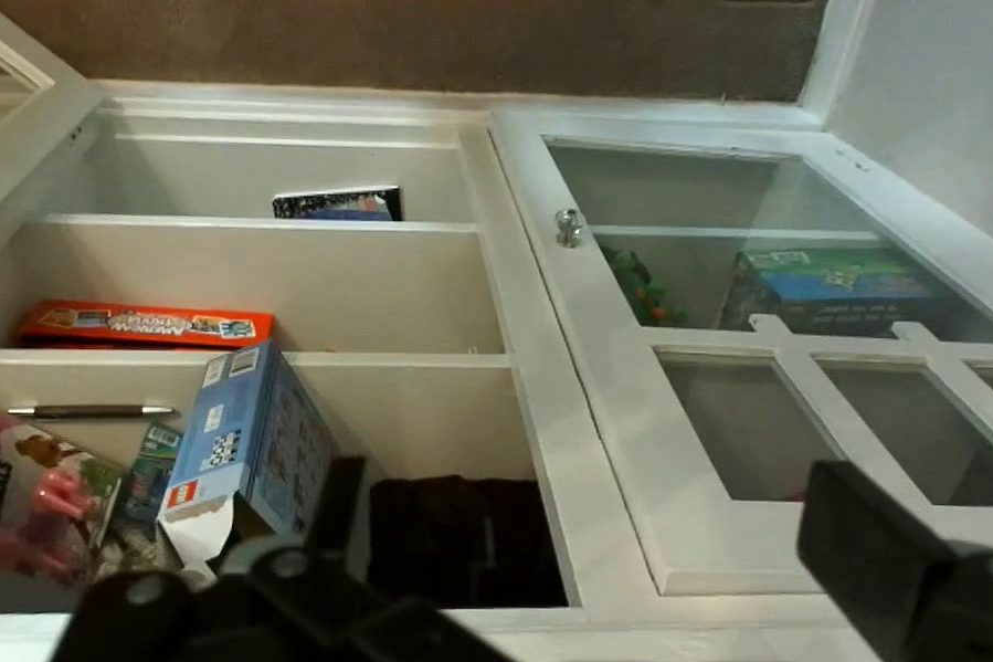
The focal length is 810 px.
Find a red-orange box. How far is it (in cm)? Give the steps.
Pixel: (66, 324)
Edge pixels: (23, 323), (272, 325)
Apparent size = √((272 - 23)² + (325 - 323)²) = 249 px
Actual size ≈ 26.9 cm
Depth = focal length · actual size / apparent size = 810 · 26.9 / 249 = 87.5 cm
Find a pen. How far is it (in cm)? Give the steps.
Pixel: (76, 410)
Edge pixels: (7, 412), (176, 412)
Apparent size = 176 - 7 = 169 px
Actual size ≈ 14.2 cm
Depth = focal length · actual size / apparent size = 810 · 14.2 / 169 = 68.1 cm
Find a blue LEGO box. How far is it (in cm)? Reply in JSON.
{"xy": [259, 451], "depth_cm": 55.8}
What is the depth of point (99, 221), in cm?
89.5
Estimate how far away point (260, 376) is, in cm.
62.2
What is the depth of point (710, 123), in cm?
122.2
